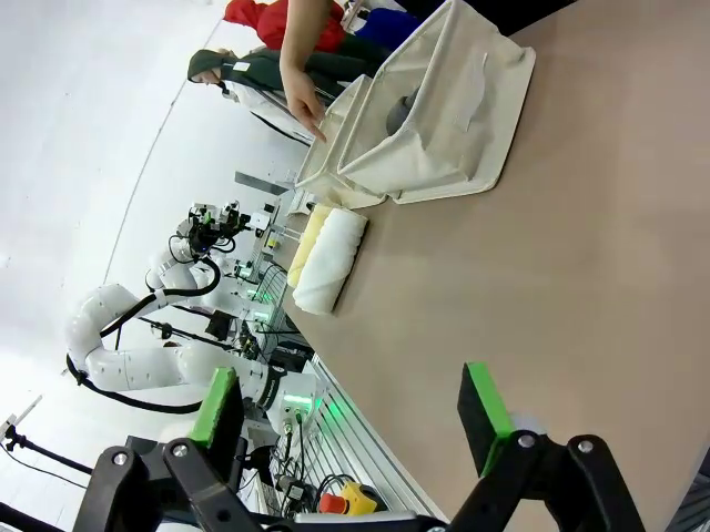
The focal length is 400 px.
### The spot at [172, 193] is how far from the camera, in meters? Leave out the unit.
4.180

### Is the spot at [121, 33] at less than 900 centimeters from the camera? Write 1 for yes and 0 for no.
1

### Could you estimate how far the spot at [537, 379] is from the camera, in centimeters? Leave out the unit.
29.1

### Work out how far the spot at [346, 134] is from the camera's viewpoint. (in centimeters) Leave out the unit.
68.1

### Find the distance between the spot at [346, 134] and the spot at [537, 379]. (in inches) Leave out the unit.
21.1

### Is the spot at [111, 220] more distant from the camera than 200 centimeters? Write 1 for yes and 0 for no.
1

